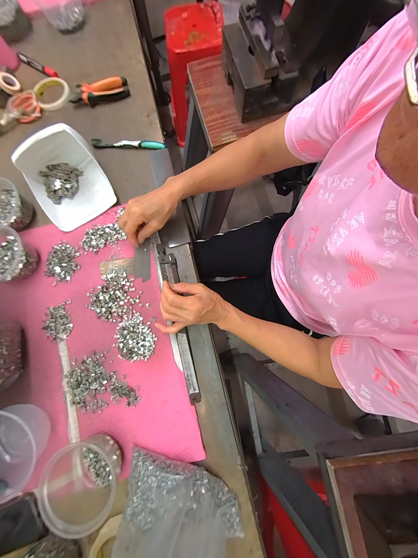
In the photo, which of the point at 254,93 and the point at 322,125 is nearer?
the point at 322,125

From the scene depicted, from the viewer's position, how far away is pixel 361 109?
0.20 m

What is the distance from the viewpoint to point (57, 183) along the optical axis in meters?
0.43

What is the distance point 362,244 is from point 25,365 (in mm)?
593

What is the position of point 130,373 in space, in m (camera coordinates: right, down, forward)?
(-0.152, 0.180, 0.359)

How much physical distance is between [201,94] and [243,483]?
2.964 ft

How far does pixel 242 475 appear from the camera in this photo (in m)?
0.33

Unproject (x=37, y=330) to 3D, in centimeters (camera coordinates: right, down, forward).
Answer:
(-34.9, 10.4, 38.0)

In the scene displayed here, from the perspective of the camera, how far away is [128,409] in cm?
34.6

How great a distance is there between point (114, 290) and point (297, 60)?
0.65 m

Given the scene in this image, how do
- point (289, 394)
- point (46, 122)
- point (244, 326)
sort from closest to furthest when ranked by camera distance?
point (244, 326), point (46, 122), point (289, 394)

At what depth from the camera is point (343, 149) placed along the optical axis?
0.24m

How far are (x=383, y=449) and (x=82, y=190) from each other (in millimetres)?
845

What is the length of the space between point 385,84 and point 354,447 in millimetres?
591

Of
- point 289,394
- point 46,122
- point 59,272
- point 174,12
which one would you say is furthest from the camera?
point 174,12

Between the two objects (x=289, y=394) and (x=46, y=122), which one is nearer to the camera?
(x=46, y=122)

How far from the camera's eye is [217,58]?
53.9 cm

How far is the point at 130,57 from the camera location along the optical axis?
0.52 metres

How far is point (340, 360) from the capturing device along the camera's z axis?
26.9 centimetres

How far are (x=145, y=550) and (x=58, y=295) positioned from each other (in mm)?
432

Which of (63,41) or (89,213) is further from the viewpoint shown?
(63,41)

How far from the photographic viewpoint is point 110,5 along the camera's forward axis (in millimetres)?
546

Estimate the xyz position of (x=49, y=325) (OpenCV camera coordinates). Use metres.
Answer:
(-0.322, 0.094, 0.378)
